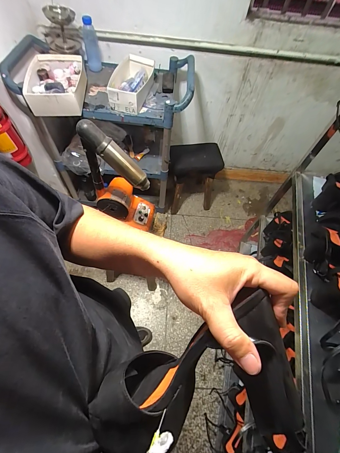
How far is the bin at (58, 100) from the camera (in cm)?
93.3
